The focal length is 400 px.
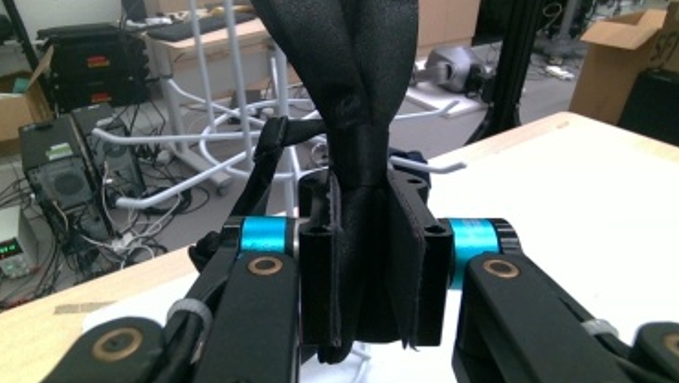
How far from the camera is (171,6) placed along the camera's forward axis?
80.74 inches

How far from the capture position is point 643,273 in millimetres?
426

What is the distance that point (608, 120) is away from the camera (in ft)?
6.903

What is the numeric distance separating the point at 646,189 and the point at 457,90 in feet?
6.841

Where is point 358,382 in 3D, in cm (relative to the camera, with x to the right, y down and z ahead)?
(1.5, 15.3, 32.2)

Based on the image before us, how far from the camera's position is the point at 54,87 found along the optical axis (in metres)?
2.182

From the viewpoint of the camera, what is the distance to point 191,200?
1643 millimetres

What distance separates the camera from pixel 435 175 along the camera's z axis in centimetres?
58.4

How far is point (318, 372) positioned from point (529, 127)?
2.065 feet

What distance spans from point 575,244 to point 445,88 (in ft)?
7.468

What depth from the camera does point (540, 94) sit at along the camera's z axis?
2.639m

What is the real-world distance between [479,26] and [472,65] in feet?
4.410

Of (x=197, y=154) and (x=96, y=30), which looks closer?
(x=197, y=154)

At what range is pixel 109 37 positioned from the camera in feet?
7.259

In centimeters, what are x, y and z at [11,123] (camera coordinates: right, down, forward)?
(-156.1, -32.4, 180.9)

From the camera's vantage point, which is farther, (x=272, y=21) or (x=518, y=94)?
(x=518, y=94)

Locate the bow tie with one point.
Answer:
(349, 66)

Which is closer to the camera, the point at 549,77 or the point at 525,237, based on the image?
the point at 525,237
